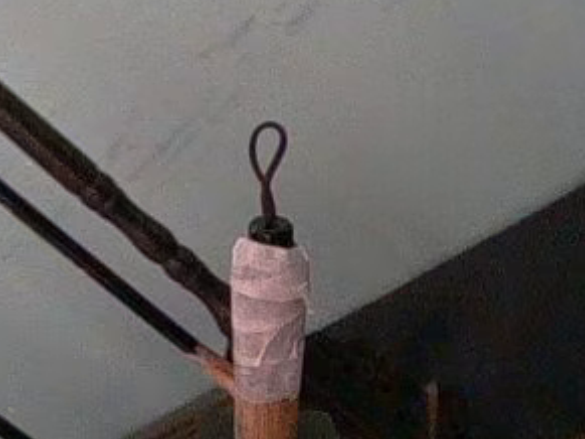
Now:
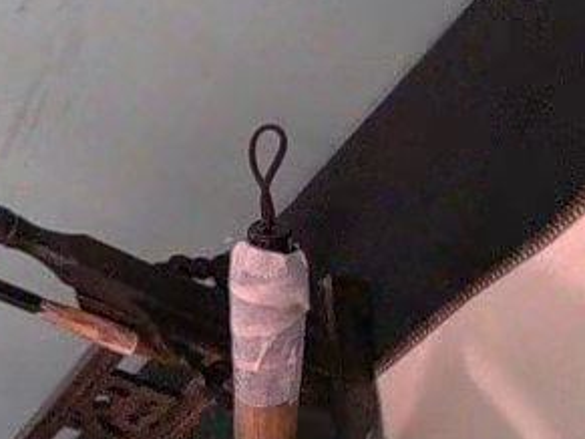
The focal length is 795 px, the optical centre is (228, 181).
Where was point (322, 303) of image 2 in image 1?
[425, 410]
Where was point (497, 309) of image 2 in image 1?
out of view
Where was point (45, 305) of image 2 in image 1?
[199, 348]
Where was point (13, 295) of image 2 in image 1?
[172, 331]
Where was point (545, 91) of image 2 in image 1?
out of view
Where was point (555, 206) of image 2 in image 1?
out of view
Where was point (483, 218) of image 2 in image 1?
out of view
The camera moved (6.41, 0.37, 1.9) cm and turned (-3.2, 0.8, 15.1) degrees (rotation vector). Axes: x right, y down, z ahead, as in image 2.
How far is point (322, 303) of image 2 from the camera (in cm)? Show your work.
Same point in image 1: (425, 410)
Lens distortion: small
Corrected for the turn = (425, 410) rotated by (3.2, -0.8, -15.1) degrees = (457, 306)
Parallax in x = 457 - 322 = 135 px
Pixels from centre = 457 - 228 = 229 px
Depth = (focal length * move right - pixels from centre * move ahead) / parallax = (795 * 6.41 - 229 * 1.9) / 135 = (5095.95 - 435.1) / 135 = 4660.85 / 135 = 34.5 cm
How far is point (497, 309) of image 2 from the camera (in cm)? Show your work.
Same point in image 1: out of view, so can't triangulate
Estimated depth ~ 27.4 cm
